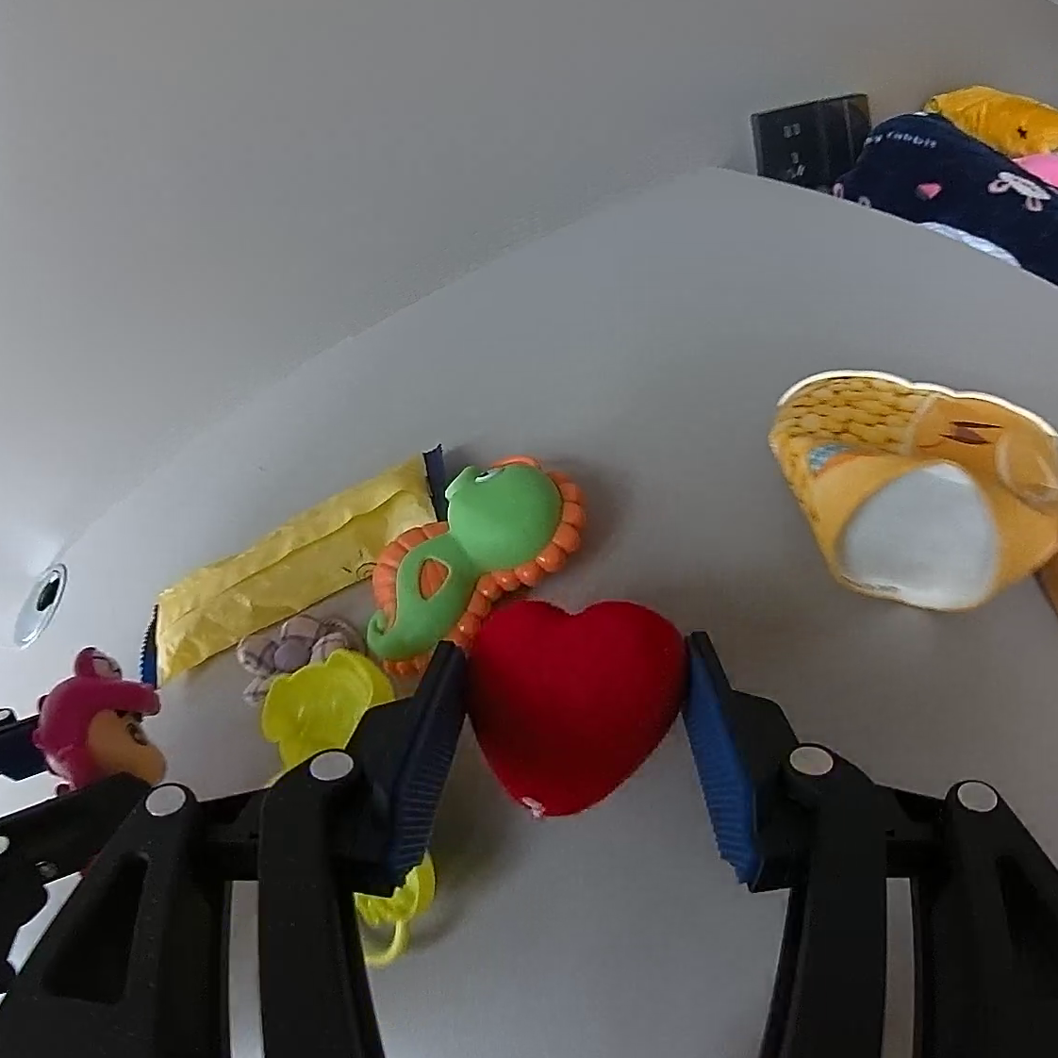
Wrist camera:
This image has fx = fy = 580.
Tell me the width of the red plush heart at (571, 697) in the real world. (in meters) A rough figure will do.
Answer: around 0.04 m
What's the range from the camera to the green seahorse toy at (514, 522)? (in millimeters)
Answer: around 161 mm
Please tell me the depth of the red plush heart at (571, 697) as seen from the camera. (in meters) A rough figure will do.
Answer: around 0.10 m
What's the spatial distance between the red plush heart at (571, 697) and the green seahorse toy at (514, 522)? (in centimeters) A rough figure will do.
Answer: around 7 cm
